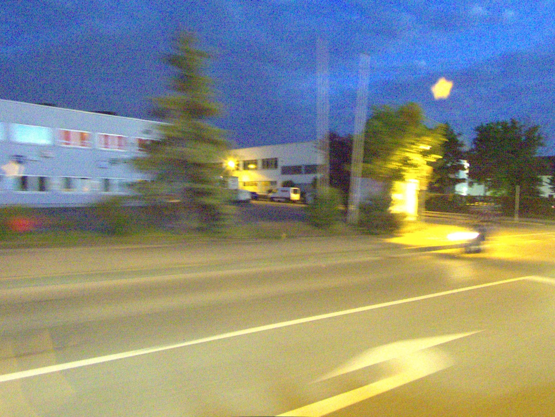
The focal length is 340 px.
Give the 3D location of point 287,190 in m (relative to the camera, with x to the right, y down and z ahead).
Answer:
(1.46, -2.71, 53.55)

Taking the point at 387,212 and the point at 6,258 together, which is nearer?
the point at 6,258

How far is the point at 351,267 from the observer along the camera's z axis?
8.46m

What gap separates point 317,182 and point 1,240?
48.6 m

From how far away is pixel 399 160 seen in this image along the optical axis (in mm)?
15774

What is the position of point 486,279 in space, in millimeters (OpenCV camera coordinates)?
(4378, 1436, 7180)

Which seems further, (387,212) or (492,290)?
(387,212)

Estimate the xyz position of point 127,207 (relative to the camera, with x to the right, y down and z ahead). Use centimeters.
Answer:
(-411, -2, 933)

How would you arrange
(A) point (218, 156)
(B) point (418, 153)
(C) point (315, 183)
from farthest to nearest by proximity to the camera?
(C) point (315, 183)
(B) point (418, 153)
(A) point (218, 156)

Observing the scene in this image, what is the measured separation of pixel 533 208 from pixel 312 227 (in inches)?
1349

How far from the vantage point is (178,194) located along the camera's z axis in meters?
10.1

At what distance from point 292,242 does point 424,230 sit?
914 centimetres

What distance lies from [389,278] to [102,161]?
78.9ft

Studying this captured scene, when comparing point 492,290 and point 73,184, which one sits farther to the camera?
point 73,184

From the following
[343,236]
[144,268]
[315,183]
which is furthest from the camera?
[315,183]

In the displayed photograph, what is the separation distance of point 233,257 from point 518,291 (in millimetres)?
5913

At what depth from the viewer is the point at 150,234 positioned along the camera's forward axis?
975 centimetres

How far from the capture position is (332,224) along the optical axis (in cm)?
1336

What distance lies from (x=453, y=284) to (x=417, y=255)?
3946 millimetres

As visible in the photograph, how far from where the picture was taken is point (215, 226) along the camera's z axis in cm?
1117

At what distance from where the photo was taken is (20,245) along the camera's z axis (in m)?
7.87

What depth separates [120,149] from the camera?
2604 cm

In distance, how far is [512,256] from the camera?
10.8m
